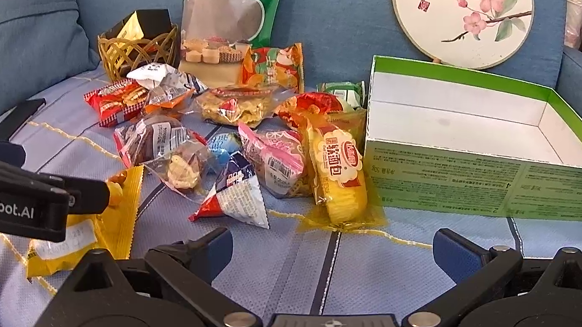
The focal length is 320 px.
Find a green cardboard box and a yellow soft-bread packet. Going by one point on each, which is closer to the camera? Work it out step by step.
Green cardboard box: at (457, 140), depth ≈ 37.6 cm
Yellow soft-bread packet: at (347, 205), depth ≈ 23.4 cm
Comparison: 23.4 < 37.6
Closer: yellow soft-bread packet
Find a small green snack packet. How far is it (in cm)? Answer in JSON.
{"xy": [352, 92], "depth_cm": 39.1}
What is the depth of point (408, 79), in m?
0.415
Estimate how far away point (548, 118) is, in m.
0.390
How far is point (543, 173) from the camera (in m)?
0.234
